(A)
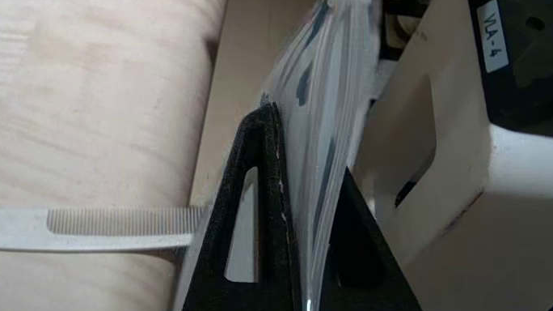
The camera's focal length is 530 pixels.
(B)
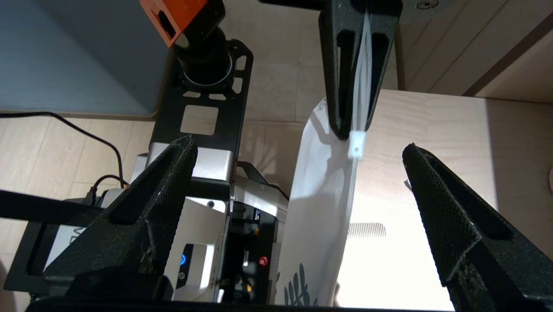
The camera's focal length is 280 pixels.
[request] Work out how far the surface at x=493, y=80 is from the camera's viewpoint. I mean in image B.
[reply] about 13.4in
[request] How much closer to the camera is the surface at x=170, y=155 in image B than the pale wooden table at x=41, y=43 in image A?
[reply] 10.2in
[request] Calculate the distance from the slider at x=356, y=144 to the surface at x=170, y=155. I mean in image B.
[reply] about 3.1in
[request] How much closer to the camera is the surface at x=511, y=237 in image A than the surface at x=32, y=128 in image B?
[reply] 42.3in
